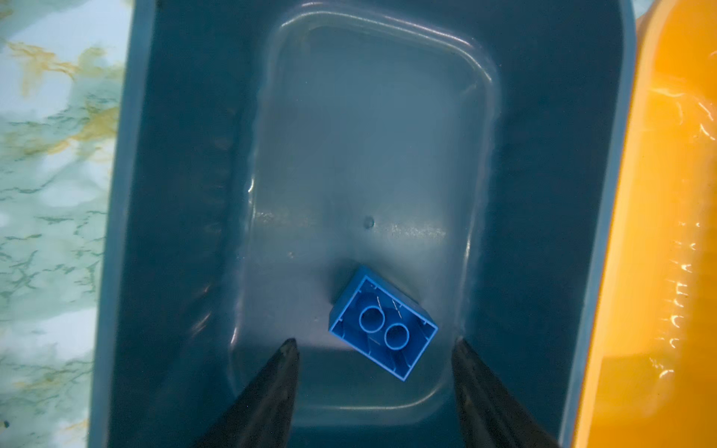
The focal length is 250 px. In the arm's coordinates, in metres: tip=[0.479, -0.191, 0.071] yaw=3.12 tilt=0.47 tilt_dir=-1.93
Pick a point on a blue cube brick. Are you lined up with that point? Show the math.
Blue cube brick: at (376, 319)
Spot straight below the gripper: (360, 313)
Error right in the picture ≈ 0.009 m
Error up in the picture ≈ -0.004 m
Picture right, in the arm's axes = (cos(yaw), sin(yaw)) = (cos(3.12), sin(3.12)) = (-1.000, 0.022)
Picture up, in the arm's axes = (-sin(yaw), cos(yaw)) = (-0.022, -1.000)
Move = error right × picture right + error up × picture up = 0.009 × (-1.000, 0.022) + (-0.004) × (-0.022, -1.000) = (-0.009, 0.004) m
Goal = tip + move = (0.479, -0.191) + (-0.009, 0.004) = (0.470, -0.187) m
Distance to move = √((-0.009)² + 0.004²) = 0.010 m
Lined up (within 0.02 m)? 0.010 < 0.02, so yes
